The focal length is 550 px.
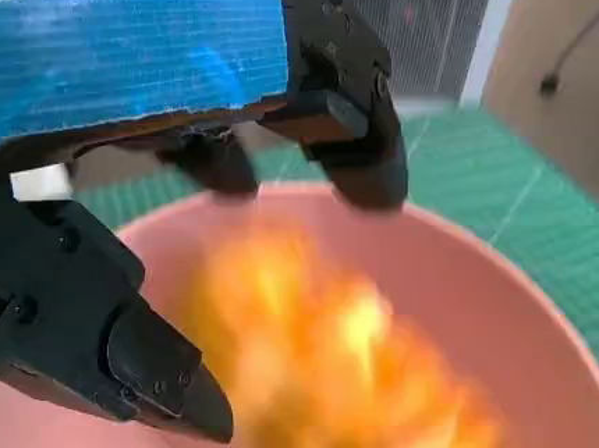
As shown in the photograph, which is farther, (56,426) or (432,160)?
(432,160)

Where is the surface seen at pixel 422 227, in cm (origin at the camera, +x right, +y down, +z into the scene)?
(5.2, 0.1, 23.1)

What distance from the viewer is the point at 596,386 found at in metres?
0.18

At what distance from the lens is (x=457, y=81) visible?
55.61 inches

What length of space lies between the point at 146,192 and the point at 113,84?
31.6cm

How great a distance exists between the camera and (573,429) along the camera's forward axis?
0.18 m

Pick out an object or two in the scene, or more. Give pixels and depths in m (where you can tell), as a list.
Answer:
- bread (358, 390)
- bowl (545, 326): 0.200 m

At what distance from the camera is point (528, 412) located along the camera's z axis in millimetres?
202

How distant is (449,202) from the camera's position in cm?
37.3

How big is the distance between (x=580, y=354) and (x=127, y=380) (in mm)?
157

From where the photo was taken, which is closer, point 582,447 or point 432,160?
point 582,447

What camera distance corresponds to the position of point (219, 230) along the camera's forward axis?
23.2cm

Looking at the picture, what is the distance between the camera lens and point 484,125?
1.448 feet

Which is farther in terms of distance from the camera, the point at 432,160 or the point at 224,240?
the point at 432,160

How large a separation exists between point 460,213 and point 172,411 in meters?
0.30

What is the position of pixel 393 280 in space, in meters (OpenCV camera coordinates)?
(0.042, 0.025, 0.247)

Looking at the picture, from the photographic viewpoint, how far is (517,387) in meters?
0.21
